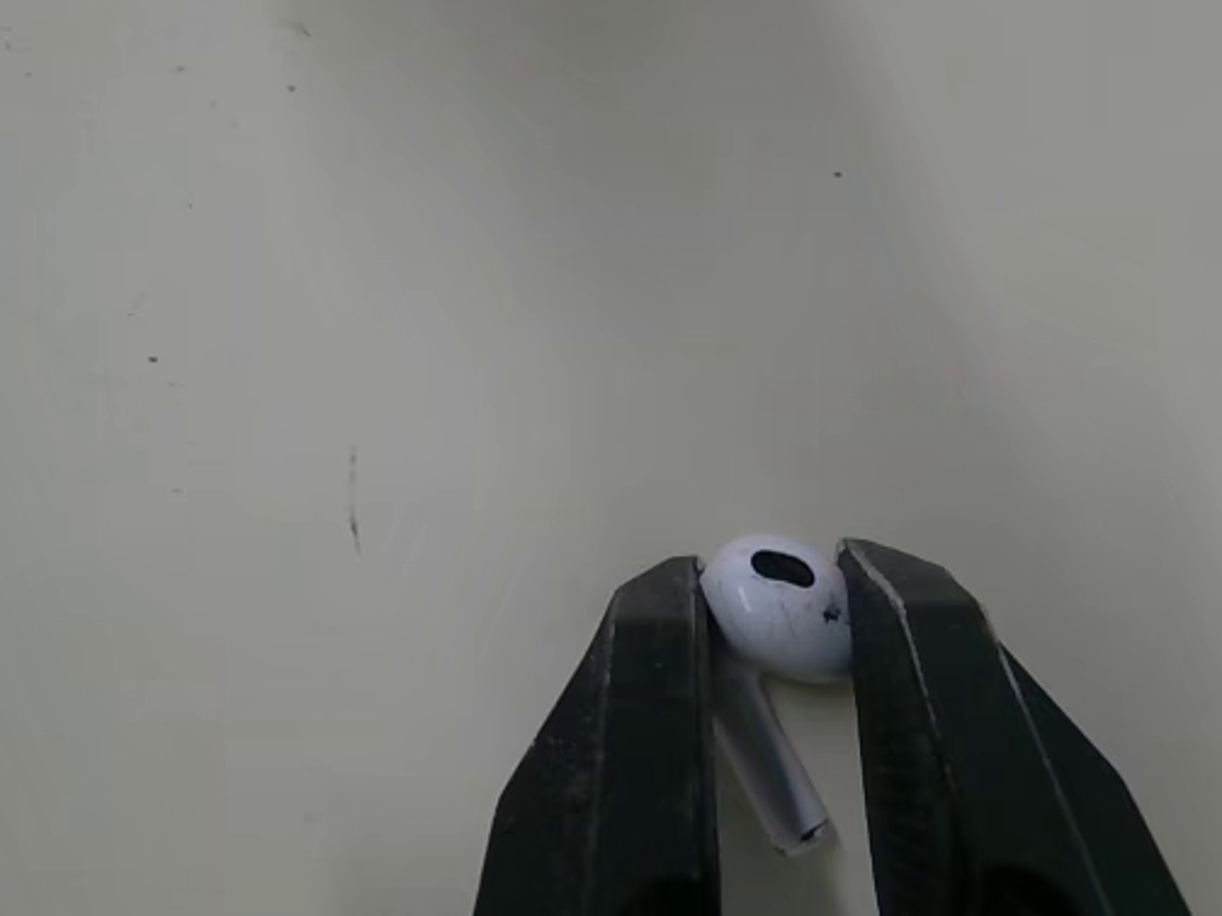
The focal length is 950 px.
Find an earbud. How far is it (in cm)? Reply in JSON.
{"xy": [776, 594], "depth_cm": 9.1}
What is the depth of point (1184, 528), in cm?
10.9
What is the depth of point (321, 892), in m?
0.093
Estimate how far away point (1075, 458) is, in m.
0.112
